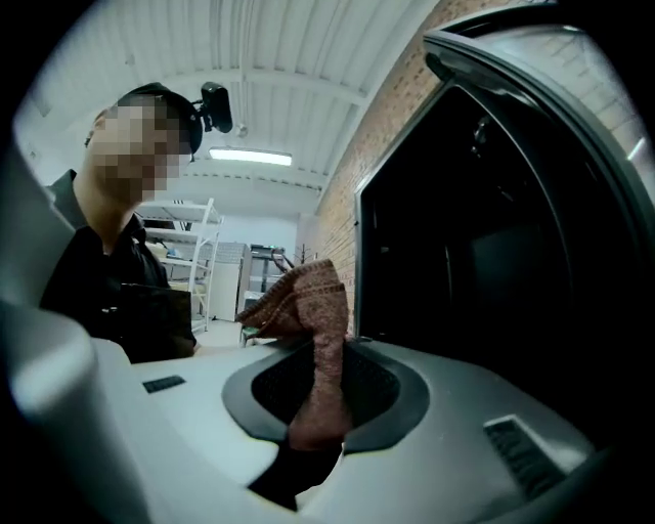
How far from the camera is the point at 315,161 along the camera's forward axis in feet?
7.379

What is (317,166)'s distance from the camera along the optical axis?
2363 millimetres

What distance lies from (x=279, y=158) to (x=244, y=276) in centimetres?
267.6

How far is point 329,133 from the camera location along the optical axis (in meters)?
1.758

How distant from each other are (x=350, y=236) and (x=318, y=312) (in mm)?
1255

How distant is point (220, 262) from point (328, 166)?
2897 millimetres

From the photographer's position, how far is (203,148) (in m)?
1.751

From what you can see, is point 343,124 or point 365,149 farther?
point 343,124

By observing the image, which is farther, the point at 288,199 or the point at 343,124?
the point at 288,199

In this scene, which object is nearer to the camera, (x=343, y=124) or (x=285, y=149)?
(x=343, y=124)

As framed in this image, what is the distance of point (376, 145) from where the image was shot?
37.79 inches

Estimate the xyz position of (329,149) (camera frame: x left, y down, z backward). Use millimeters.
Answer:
(0, -1627, -2026)

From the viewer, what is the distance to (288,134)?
177.3cm

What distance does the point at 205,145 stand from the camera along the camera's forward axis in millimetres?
1702

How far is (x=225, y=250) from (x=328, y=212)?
8.093 ft

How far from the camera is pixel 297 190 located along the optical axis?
2.833 m

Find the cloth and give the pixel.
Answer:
[328, 353]

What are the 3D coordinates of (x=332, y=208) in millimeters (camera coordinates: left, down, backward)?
(-40, -662, -1957)
